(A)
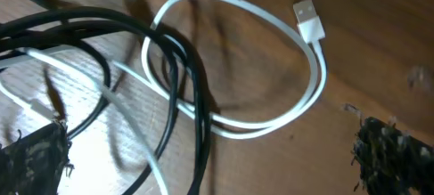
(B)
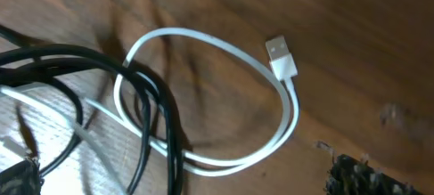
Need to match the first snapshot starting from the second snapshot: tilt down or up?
Down
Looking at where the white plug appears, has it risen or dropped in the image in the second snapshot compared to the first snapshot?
Dropped
